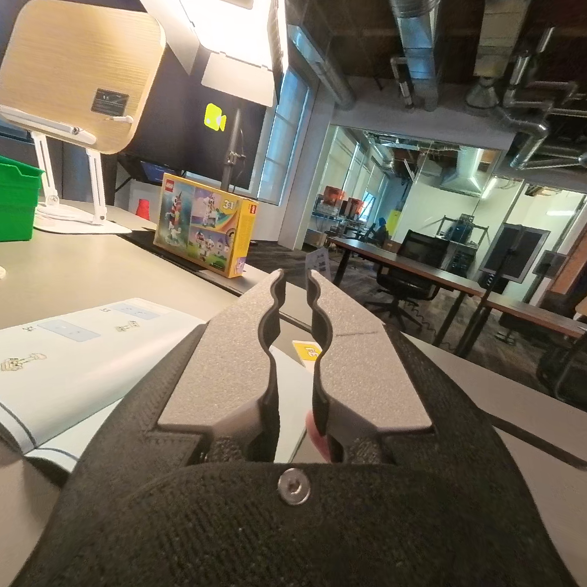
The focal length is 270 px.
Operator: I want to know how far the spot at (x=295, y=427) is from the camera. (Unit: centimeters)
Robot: 20.4
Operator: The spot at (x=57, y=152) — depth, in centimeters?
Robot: 236.8
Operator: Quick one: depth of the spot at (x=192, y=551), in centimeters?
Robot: 4.2
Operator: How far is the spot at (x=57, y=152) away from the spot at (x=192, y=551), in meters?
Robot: 3.292
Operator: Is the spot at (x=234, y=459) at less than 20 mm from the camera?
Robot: no
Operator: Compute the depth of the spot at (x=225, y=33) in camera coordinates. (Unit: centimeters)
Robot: 55.7
